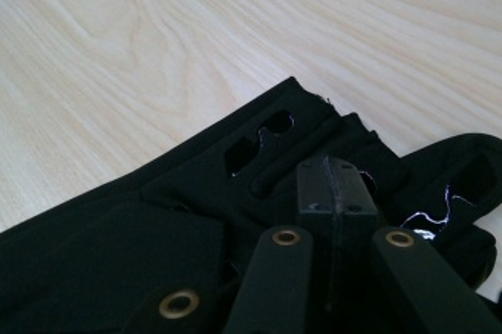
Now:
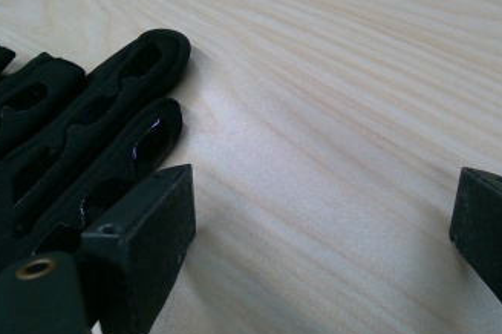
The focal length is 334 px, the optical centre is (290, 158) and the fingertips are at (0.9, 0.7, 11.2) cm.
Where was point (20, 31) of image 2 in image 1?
[109, 67]
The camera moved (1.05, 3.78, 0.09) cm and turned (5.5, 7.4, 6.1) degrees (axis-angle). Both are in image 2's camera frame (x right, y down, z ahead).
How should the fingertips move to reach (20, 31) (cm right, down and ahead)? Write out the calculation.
Same point in image 1: (109, 67)
Lens distortion: small
With the camera's turn undone = (109, 67) rotated by (-5.5, -7.4, -6.1) degrees = (45, 118)
Disparity in y = 118 - 31 = 87 px
Pixels from centre = 118 - 158 = -40 px
Depth = (focal length * move down - pixels from centre * move ahead) / disparity = (334 * 3.78 - (-40) * 0.09) / 87 = (1262.52 - (-3.6)) / 87 = 1266.12 / 87 = 14.6 cm
Right of the camera = (x - centre x) * depth / focal length = (20 - 290) * 14.6 / 334 = -11.8 cm
Down from the camera = (y - centre y) * depth / focal length = (31 - 158) * 14.6 / 334 = -5.6 cm
Offset = (right, down, depth) - fingertips = (-11.8, -5.6, 14.6) - (0.9, 0.7, 11.2) = (-12.7, -6.3, 3.4) cm
Between the fingers? no
